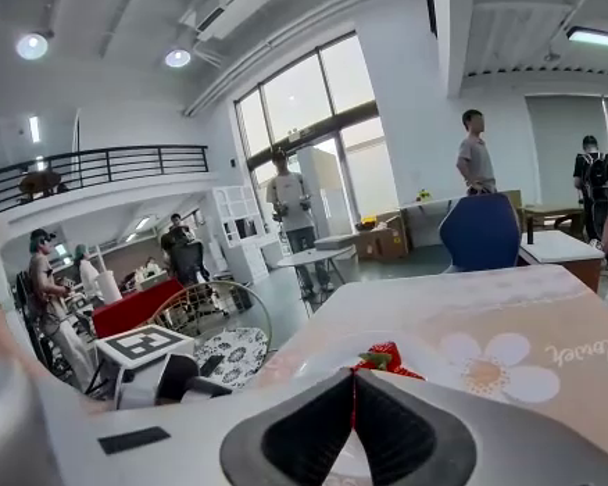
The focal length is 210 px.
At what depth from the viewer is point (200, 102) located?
5.065 metres

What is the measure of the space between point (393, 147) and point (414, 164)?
0.456 metres

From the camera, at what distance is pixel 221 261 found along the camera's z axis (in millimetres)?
4453

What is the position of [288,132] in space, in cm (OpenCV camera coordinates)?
(-41.8, -243.4, 450.0)

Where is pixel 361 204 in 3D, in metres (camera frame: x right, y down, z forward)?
(1.096, -0.759, 3.948)

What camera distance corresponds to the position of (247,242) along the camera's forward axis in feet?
12.600

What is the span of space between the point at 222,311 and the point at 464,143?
3.252 m

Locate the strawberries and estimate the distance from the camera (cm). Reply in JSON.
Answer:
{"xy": [381, 358], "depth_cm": 14.4}

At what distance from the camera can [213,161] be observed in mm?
5591

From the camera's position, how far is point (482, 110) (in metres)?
2.236

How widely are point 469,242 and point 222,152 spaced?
19.176ft

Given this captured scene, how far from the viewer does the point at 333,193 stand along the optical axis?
3.481m

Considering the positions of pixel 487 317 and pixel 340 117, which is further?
pixel 340 117

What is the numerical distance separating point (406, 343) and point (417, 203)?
10.270 ft

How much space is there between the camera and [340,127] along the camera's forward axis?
379.4 centimetres

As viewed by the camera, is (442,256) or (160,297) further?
(442,256)

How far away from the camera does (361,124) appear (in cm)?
360.6

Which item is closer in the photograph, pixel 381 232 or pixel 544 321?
pixel 544 321
